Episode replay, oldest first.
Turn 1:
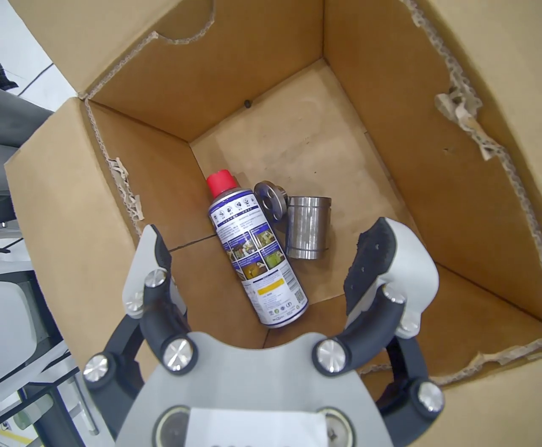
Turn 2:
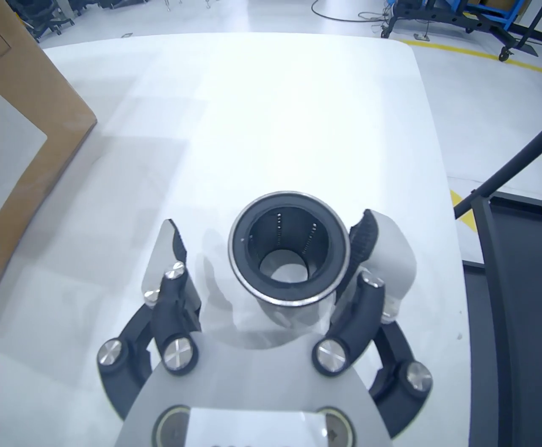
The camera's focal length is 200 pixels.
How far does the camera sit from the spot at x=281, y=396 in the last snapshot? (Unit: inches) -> Relative to the camera, the spot at x=281, y=396 in the last snapshot sits at a depth of 2.0 inches.
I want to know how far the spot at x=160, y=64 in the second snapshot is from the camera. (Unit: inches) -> From the lens, the spot at x=160, y=64 in the second snapshot is about 11.6 inches away.
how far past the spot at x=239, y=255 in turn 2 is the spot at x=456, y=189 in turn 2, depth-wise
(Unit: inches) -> Taking the spot at x=239, y=255 in turn 2 as the reference, the spot at x=456, y=189 in turn 2 is farther away by 31.5 inches.
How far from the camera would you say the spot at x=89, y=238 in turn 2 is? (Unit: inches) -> The spot at x=89, y=238 in turn 2 lies at roughly 6.8 inches from the camera.
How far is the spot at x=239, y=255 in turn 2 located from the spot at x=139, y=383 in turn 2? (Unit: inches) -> The segment joining the spot at x=239, y=255 in turn 2 and the spot at x=139, y=383 in turn 2 has a length of 2.1 inches.
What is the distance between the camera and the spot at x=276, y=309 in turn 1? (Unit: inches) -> From the lens, the spot at x=276, y=309 in turn 1 is about 8.8 inches away.
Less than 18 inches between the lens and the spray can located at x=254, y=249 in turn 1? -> Yes
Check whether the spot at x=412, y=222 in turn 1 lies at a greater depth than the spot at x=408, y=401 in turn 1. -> Yes
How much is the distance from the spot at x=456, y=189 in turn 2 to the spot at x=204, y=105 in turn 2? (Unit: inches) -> The distance from the spot at x=456, y=189 in turn 2 to the spot at x=204, y=105 in turn 2 is 46.0 inches.
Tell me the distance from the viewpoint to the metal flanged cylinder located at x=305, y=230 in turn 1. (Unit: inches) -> The distance between the camera and the metal flanged cylinder located at x=305, y=230 in turn 1 comes out to 8.9 inches.
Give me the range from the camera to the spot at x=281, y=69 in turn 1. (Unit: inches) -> Along the camera's viewing axis, the spot at x=281, y=69 in turn 1 is 9.3 inches out.
